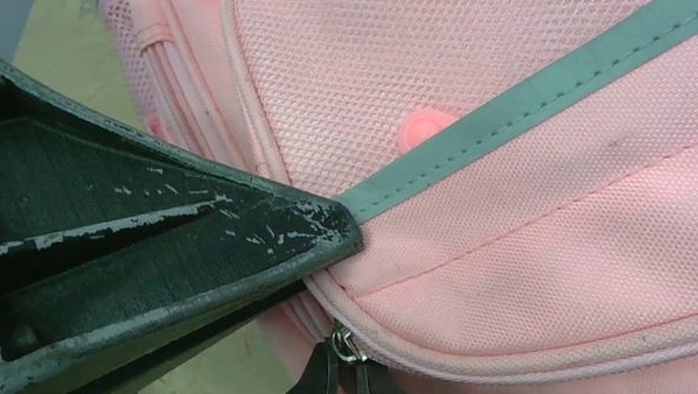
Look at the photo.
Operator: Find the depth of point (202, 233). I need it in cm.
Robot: 11.3 cm, roughly.
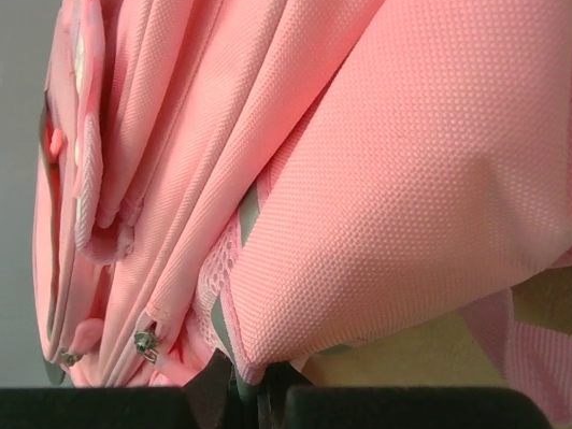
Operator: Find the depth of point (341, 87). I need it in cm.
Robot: 9.8 cm, roughly.
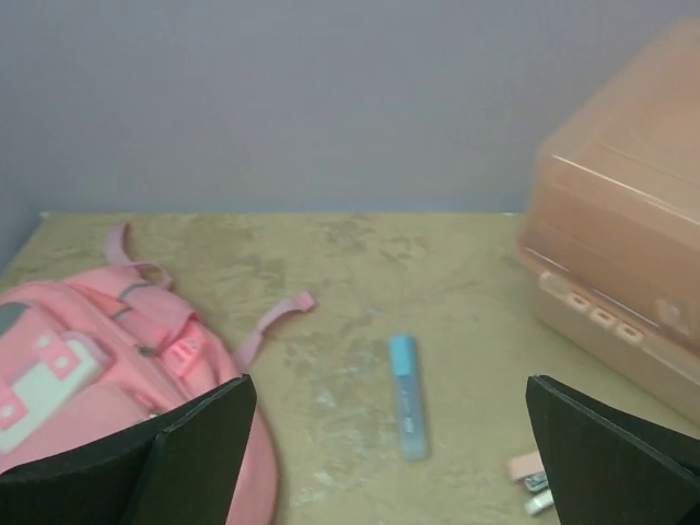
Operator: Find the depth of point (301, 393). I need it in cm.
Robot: 47.3 cm, roughly.
